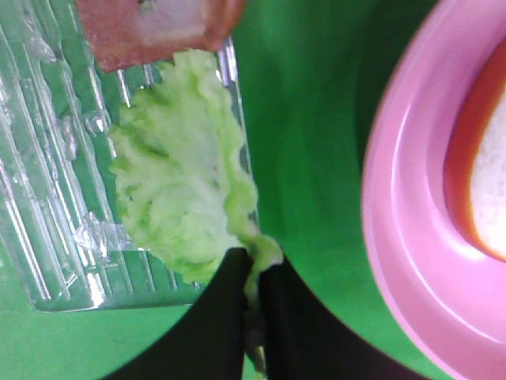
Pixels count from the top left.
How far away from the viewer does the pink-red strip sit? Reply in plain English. In this image, the depth of the pink-red strip is roughly 0.146 m.
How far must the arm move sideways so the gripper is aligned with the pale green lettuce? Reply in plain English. The left-right offset of the pale green lettuce with respect to the end effector is 0.028 m left.
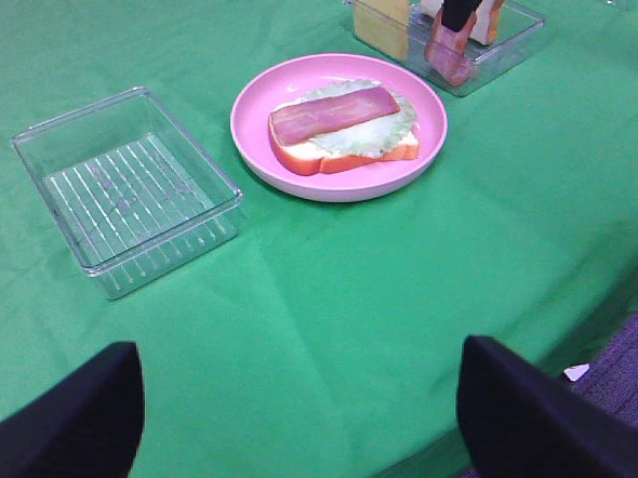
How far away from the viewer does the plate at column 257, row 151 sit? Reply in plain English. In this image, the depth of the plate at column 257, row 151 is roughly 0.524 m.
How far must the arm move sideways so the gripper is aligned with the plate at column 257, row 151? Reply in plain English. The left-right offset of the plate at column 257, row 151 with respect to the end effector is 0.034 m left.
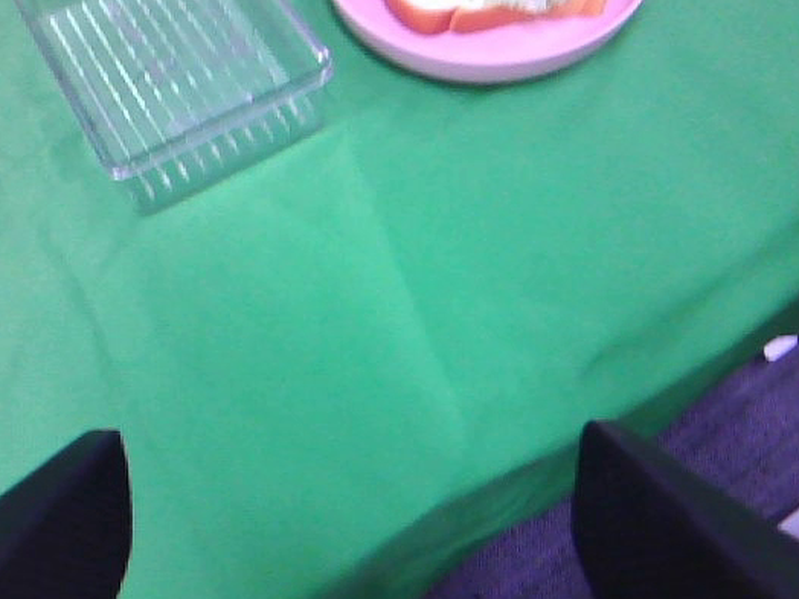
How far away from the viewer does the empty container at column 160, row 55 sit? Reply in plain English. In this image, the depth of the empty container at column 160, row 55 is roughly 0.478 m.
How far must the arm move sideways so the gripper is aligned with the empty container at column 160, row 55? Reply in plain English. The left-right offset of the empty container at column 160, row 55 with respect to the end effector is 0.113 m left.
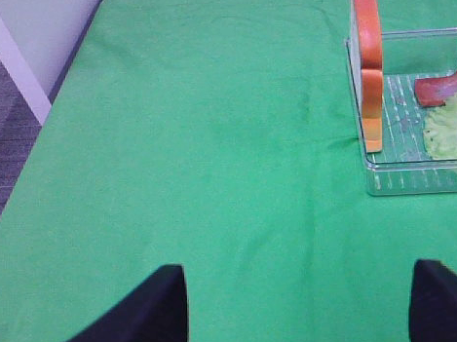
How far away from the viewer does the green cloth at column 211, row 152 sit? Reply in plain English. In this image, the depth of the green cloth at column 211, row 152 is roughly 0.486 m.
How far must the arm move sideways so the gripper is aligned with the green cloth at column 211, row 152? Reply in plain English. The left-right offset of the green cloth at column 211, row 152 with respect to the end effector is 0.080 m left.
